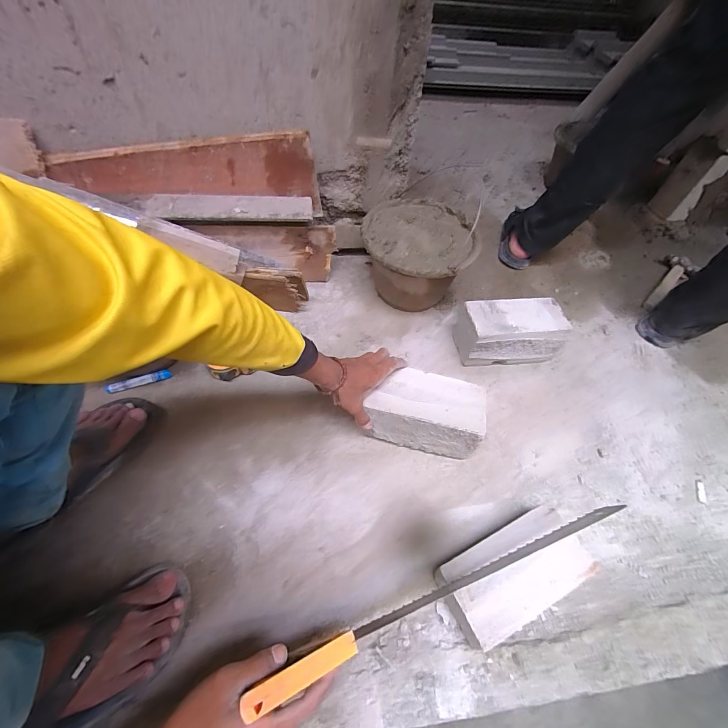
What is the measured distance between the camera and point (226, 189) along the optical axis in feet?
2.402

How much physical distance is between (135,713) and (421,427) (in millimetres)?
477

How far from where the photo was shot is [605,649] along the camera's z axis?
17.59 inches

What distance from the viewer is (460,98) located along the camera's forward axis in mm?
1538

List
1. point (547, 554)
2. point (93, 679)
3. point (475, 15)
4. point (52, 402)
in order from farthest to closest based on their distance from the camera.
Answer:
point (475, 15) → point (547, 554) → point (93, 679) → point (52, 402)

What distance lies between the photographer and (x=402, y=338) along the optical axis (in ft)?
2.452

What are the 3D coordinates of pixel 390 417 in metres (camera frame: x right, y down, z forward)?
(0.042, 0.085, 0.546)

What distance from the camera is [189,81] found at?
61.5 cm

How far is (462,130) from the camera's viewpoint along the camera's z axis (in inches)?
55.41

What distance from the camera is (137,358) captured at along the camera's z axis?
0.885 ft

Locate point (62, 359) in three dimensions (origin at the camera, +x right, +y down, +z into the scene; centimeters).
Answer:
(-20.3, -0.3, 23.2)

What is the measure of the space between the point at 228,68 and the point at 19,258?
62.9 centimetres

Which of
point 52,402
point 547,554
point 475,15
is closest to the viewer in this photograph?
point 52,402

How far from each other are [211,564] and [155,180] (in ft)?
2.443

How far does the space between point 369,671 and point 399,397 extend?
0.352 metres

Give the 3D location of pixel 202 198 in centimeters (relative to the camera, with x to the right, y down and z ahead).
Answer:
(-33.8, -34.6, 71.8)

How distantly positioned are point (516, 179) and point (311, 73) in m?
0.847

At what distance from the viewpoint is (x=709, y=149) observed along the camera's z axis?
93.3 centimetres

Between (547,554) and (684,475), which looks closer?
(547,554)

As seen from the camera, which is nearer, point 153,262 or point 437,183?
point 153,262

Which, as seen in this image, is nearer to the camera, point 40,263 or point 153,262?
point 40,263

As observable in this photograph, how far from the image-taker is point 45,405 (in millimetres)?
304

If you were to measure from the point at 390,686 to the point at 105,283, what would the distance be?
0.515 m
